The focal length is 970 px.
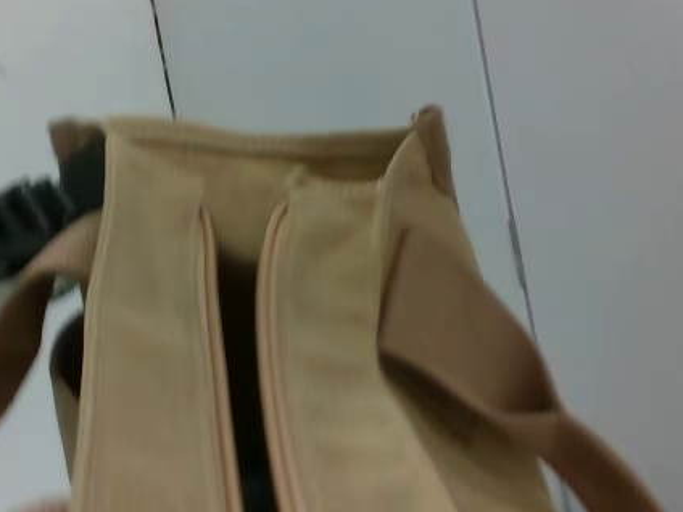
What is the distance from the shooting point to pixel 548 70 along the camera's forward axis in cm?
64.0

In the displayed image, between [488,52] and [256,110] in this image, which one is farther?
[256,110]

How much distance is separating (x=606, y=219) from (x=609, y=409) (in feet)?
0.425

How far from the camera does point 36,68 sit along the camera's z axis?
2.903 ft

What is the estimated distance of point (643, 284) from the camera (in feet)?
2.028

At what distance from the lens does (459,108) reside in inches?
27.95

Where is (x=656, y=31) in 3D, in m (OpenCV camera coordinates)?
(0.181, -0.130, 0.578)

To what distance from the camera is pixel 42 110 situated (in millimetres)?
886

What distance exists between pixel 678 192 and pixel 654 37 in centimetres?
9.1

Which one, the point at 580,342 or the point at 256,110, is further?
the point at 256,110

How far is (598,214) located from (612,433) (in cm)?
15.0

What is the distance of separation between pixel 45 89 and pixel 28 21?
6.2 cm

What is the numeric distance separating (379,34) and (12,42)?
34.8cm

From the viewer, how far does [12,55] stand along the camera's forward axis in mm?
871

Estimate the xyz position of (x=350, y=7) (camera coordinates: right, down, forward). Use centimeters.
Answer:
(0.7, -19.6, 77.0)

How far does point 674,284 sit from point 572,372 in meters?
0.106

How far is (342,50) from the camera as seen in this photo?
78.6 centimetres

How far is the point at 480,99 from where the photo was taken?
69.4cm

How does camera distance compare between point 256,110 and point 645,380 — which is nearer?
point 645,380

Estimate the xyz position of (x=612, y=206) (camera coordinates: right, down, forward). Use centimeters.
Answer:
(16.9, -3.1, 62.3)

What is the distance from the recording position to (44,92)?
888 mm
